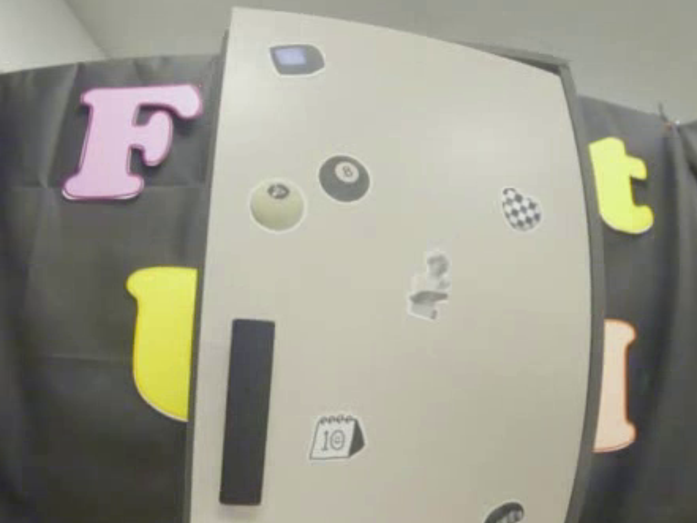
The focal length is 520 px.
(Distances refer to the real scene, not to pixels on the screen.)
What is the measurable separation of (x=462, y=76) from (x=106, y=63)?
933 mm

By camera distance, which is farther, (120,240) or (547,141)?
(120,240)

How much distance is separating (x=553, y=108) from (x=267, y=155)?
32.5 centimetres

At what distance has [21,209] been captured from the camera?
905mm

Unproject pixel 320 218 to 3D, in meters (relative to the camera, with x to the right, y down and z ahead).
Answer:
(-0.024, -0.043, 0.446)

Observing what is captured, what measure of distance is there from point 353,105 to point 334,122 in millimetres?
31

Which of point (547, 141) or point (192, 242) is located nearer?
point (547, 141)

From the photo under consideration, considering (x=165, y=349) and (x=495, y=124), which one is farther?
(x=165, y=349)

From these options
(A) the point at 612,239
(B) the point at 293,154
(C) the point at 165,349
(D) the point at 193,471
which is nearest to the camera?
(D) the point at 193,471

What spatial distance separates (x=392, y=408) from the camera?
1.386ft

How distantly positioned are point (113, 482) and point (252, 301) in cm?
64.7

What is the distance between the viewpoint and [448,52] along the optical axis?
0.509 m

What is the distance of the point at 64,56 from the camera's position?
2023 mm

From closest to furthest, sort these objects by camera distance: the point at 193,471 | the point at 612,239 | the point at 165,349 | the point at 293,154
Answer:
1. the point at 193,471
2. the point at 293,154
3. the point at 165,349
4. the point at 612,239

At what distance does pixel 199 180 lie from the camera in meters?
0.995

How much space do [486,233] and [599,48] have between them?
2.430m

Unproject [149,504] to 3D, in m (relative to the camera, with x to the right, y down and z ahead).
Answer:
(-0.354, 0.505, 0.772)

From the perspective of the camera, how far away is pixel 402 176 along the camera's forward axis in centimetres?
46.7

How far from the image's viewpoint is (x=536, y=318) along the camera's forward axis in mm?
460

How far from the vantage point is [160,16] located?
7.298 ft

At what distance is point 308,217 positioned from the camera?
1.460 ft

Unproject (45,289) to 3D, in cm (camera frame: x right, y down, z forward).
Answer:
(-58.8, 4.7, 85.9)

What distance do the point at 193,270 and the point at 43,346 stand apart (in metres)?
0.341
